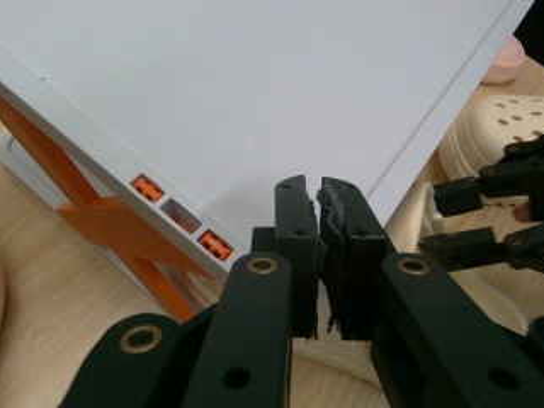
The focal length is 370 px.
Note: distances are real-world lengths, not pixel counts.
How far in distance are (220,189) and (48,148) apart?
0.083 metres

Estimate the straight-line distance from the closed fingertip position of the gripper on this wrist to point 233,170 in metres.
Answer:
0.026

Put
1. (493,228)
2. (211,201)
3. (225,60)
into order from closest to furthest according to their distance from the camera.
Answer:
1. (211,201)
2. (225,60)
3. (493,228)

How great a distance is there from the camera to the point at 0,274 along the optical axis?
0.767 ft

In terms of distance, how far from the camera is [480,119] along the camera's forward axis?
314mm

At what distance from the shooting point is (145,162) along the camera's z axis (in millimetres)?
109

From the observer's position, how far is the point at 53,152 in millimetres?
147

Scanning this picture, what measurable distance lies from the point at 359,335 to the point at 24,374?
23.4 centimetres

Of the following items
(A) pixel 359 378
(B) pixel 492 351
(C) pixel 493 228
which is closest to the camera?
(B) pixel 492 351

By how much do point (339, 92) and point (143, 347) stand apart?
11.2 centimetres

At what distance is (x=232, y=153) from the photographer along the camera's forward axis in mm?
116

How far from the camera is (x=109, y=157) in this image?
0.099m

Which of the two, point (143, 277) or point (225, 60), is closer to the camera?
point (225, 60)

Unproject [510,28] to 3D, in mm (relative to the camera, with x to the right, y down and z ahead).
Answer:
(120, -88, 182)

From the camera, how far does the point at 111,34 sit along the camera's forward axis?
129 millimetres

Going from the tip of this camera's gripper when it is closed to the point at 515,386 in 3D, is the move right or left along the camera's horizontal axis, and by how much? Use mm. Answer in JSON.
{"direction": "right", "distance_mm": 19}

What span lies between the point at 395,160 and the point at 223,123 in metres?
0.059

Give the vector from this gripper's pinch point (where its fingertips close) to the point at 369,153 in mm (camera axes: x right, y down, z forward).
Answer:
(22, -19, 14)

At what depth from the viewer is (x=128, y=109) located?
0.116 metres

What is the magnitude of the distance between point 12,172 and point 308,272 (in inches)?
11.64

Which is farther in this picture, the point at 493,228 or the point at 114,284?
the point at 493,228

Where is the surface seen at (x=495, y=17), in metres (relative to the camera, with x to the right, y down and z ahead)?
(0.113, -0.094, 0.184)

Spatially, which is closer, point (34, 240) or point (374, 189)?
point (374, 189)

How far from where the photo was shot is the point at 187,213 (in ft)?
0.309

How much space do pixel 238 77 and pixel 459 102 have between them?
0.287ft

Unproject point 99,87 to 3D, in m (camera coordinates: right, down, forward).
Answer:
(-0.055, -0.037, 0.118)

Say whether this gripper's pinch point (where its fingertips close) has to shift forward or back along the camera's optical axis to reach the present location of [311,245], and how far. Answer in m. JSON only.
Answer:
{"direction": "back", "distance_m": 0.036}
